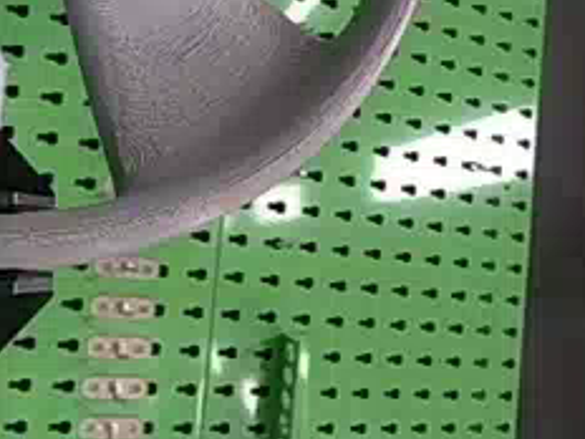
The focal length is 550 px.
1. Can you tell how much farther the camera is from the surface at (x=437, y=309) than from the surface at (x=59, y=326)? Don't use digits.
sixteen centimetres
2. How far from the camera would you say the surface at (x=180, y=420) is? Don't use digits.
sixty-seven centimetres
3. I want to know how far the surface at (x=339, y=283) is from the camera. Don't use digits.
seventy-six centimetres
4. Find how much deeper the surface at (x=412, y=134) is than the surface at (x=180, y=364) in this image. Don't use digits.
thirteen centimetres
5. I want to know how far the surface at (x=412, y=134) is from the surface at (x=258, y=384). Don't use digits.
forty-one centimetres
